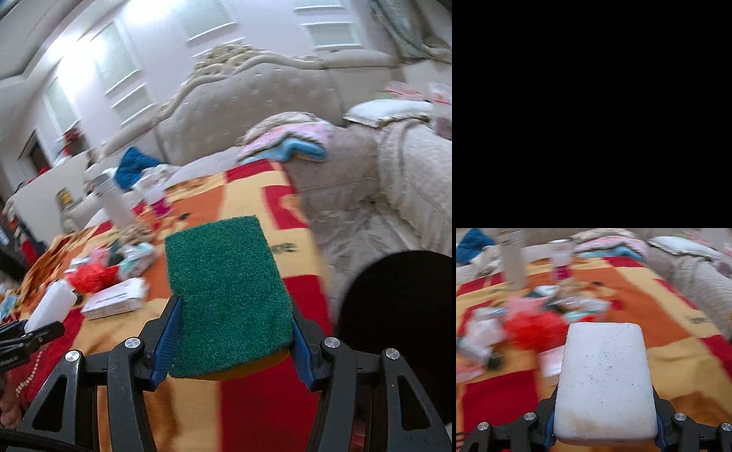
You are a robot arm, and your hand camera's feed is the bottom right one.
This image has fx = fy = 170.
What's the z-distance of the white rectangular foam sponge at [605, 385] from the camera (inches)? Answer in a sentence.
The depth of the white rectangular foam sponge at [605, 385] is 3.6 inches.

The spot at [694, 257] vs the spot at [691, 234], which is nearer the lens? Answer in a sentence.
Weighing the spot at [694, 257] against the spot at [691, 234] for camera distance, the nearer is the spot at [694, 257].

Estimate the camera's range to the spot at [691, 267]. Give it in inches. Answer in a sentence.
The range from the camera to the spot at [691, 267] is 39.1 inches.

